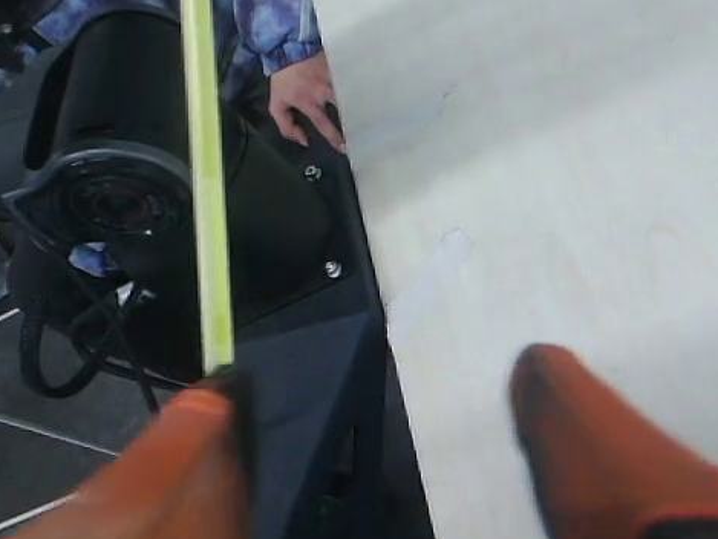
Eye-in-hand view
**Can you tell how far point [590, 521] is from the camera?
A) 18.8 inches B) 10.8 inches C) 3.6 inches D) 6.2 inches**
C

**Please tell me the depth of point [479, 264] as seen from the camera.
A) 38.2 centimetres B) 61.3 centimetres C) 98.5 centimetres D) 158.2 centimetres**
A

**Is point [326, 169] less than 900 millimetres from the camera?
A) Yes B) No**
A

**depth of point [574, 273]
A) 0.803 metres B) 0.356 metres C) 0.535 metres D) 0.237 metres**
B

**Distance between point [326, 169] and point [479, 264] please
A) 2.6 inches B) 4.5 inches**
B

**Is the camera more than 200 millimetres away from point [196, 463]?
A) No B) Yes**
A

